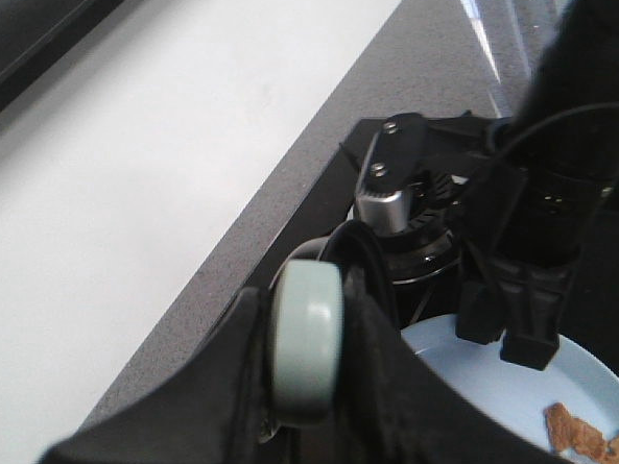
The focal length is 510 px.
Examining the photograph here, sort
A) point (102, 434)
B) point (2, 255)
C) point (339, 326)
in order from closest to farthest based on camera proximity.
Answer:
point (102, 434)
point (339, 326)
point (2, 255)

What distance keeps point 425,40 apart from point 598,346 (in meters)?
0.552

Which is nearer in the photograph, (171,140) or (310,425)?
(310,425)

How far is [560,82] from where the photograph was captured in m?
0.211

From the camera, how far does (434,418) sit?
70 millimetres

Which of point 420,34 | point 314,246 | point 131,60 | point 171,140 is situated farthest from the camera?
point 420,34

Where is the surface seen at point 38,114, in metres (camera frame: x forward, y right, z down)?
(0.511, -0.270, -0.118)

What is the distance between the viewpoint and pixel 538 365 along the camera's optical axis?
0.233 m

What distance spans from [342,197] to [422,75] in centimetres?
23.3

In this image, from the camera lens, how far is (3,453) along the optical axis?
550mm

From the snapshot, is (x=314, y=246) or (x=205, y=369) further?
(x=314, y=246)

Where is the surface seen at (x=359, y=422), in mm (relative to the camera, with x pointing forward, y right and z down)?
(86, 8, 31)

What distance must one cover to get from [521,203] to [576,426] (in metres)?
0.168

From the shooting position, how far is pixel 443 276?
0.481 metres

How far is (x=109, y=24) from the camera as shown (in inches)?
21.43

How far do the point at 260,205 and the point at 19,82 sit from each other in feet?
1.112

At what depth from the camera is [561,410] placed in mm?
330

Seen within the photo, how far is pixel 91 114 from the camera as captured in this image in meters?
0.548

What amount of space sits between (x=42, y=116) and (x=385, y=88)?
457 millimetres

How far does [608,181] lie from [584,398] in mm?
165

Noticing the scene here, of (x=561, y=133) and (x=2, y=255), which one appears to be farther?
(x=2, y=255)

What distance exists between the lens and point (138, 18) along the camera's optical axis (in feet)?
1.854

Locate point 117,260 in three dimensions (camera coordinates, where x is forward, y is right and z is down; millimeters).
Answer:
(601, -223, 33)
